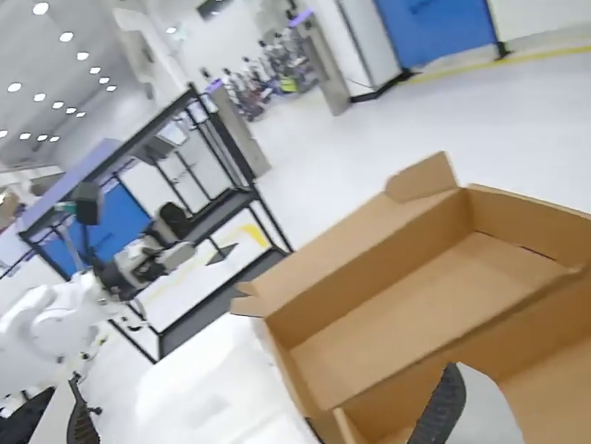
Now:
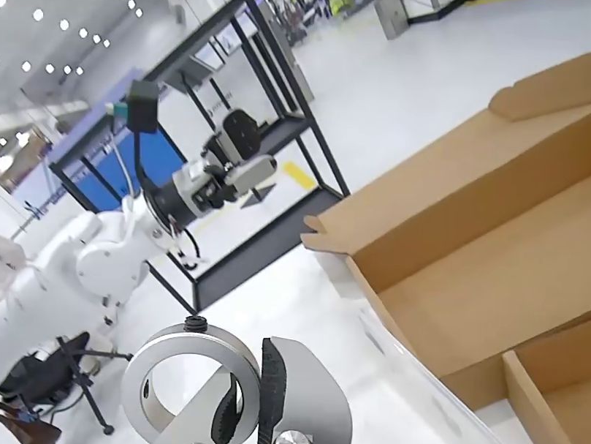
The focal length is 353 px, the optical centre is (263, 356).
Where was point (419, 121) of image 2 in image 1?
[364, 186]
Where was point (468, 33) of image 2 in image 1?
[405, 108]
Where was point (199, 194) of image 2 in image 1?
[137, 271]
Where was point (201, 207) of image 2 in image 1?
[140, 280]
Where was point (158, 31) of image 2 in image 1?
[130, 104]
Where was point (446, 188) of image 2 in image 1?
[340, 261]
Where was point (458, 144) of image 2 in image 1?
[362, 220]
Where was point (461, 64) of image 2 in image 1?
[399, 136]
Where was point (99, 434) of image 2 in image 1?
out of view
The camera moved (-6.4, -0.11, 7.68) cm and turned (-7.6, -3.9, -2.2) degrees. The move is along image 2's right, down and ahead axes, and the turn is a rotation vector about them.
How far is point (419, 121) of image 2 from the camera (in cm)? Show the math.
Same point in image 1: (364, 186)
Lens distortion: too large to triangulate
Depth by eye ≈ 216.0 cm
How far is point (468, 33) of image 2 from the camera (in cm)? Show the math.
Same point in image 1: (405, 108)
Lens distortion: too large to triangulate
Depth by eye ≈ 255.2 cm
